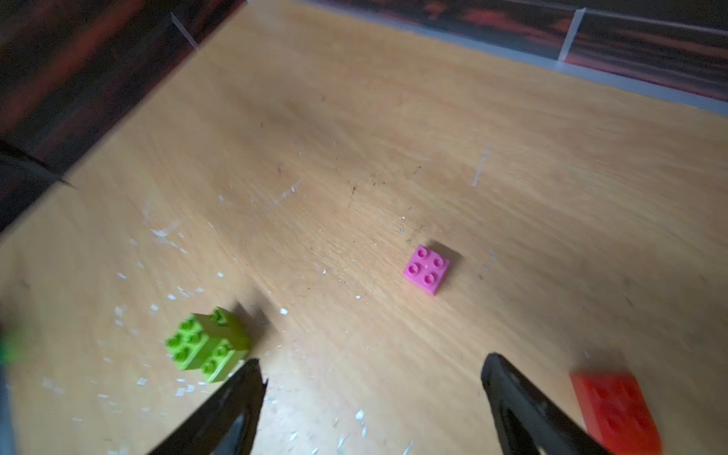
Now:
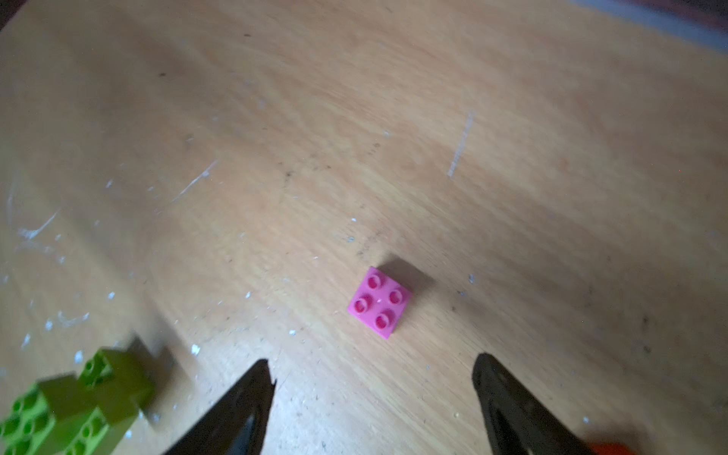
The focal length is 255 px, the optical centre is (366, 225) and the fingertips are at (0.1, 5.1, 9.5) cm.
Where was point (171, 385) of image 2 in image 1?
[264, 338]
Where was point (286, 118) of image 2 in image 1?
[352, 151]
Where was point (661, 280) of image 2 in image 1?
[635, 253]
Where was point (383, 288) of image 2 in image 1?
[429, 258]
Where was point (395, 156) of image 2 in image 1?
[433, 174]
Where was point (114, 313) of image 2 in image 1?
[222, 287]
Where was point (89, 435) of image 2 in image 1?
[220, 355]
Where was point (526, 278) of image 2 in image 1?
[534, 254]
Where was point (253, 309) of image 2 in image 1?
[328, 281]
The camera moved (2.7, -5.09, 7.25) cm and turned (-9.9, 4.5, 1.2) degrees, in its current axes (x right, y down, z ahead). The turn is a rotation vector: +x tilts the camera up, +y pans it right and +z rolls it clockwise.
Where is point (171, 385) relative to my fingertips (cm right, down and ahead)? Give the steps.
Match in image 1: (264, 338)
Lens distortion: small
With the camera's turn undone = (264, 338) rotated by (9.9, -4.5, -1.2) degrees = (249, 294)
Shift in y = 294 - 385 = -91 px
Pixels from centre = 294 - 225 = 69 px
Depth = (focal length * move down - pixels from centre * move ahead) / shift = (255 * (-5.09) - 69 * 7.25) / (-91) = (-1297.95 - 500.25) / (-91) = -1798.2 / (-91) = 19.8 cm
Right of the camera ≈ -15.2 cm
Down from the camera ≈ 11.6 cm
Offset = (right, down, depth) - fingertips = (-15.2, 11.6, 19.8) - (0.1, 5.1, 9.5) = (-15.3, 6.5, 10.3) cm
Would closing now pinch that exact spot? no
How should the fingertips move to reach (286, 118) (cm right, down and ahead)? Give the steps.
Match in image 1: (352, 151)
Lens distortion: small
With the camera's turn undone = (352, 151) rotated by (9.9, -4.5, -1.2) degrees = (328, 100)
Shift in x = 328 - 286 = 42 px
Pixels from centre = 328 - 366 = -38 px
Depth = (focal length * move right - pixels from centre * move ahead) / shift = (255 * 2.7 - (-38) * 7.25) / 42 = (688.5 - (-275.5)) / 42 = 964 / 42 = 23.0 cm
Right of the camera ≈ -7.2 cm
Down from the camera ≈ -8.9 cm
Offset = (right, down, depth) - fingertips = (-7.2, -8.9, 23.0) - (0.1, 5.1, 9.5) = (-7.3, -14.0, 13.5) cm
Would closing now pinch that exact spot? no
